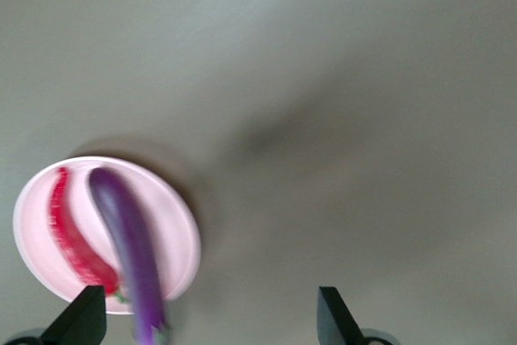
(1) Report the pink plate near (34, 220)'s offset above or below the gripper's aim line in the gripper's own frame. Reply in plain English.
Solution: In gripper coordinates, the vertical correction needed to align with the pink plate near (34, 220) is 2.8 cm down.
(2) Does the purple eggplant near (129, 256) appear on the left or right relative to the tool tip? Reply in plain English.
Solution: To line up with the purple eggplant near (129, 256), the gripper must shift left.
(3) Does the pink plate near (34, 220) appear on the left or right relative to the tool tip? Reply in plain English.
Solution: To line up with the pink plate near (34, 220), the gripper must shift left.
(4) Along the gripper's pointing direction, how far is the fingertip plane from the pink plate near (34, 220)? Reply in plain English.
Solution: The approach depth from the fingertips to the pink plate near (34, 220) is about 23.2 cm.
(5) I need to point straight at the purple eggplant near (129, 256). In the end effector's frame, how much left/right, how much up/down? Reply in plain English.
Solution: The in-plane displacement from the gripper axis to the purple eggplant near (129, 256) amounts to 10.0 cm to the left and 5.6 cm down.
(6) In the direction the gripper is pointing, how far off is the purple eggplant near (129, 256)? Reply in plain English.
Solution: The remaining forward travel before the fingers are even with the purple eggplant near (129, 256) is 19.7 cm.
